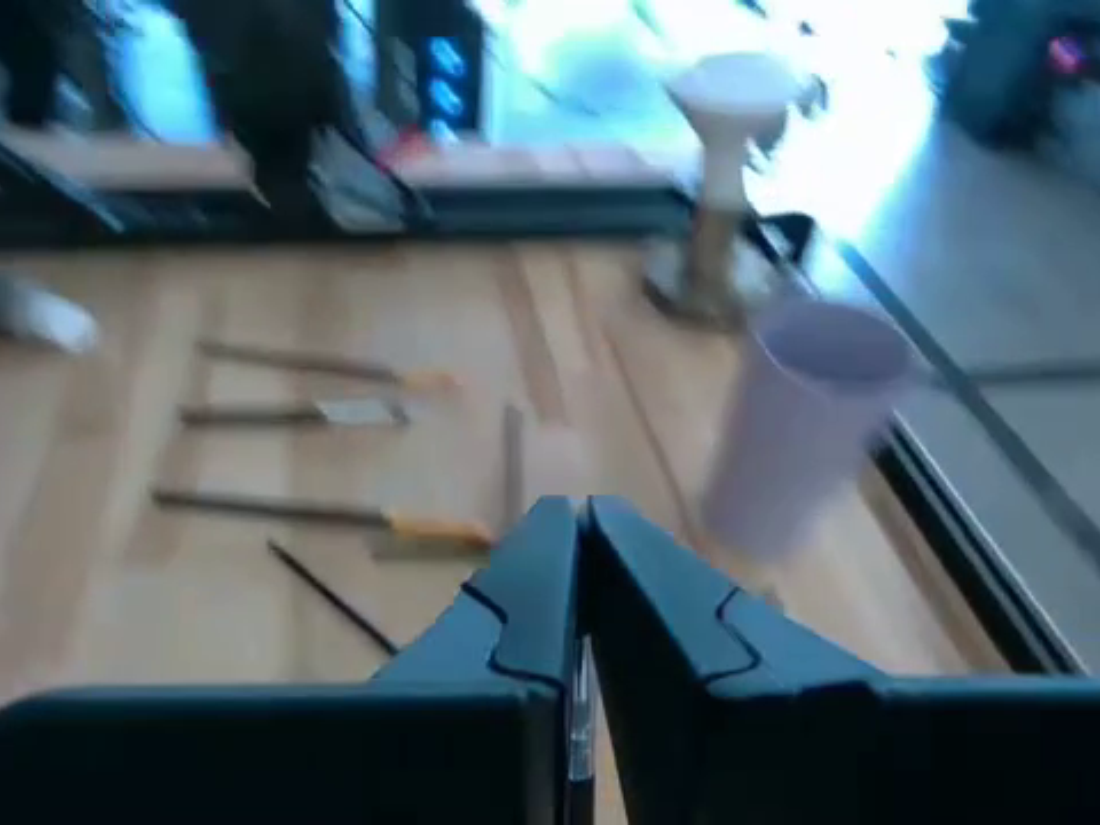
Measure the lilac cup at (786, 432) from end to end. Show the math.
Real size: about 14.2 cm
Endpoints: (722, 544), (858, 308)
Size in pixels = sqrt((858 - 722)^2 + (544 - 308)^2) = 272 px
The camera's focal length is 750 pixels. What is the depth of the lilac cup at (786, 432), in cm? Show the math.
Distance from the camera = focal length * real size / size in pixels = 750 * 14.2 / 272 = 39.2 cm
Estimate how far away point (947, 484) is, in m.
0.437
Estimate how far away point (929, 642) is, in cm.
37.8
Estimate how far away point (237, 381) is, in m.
0.471
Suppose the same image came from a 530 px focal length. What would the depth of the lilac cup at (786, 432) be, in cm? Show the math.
Distance from the camera = focal length * real size / size in pixels = 530 * 14.2 / 272 = 27.7 cm
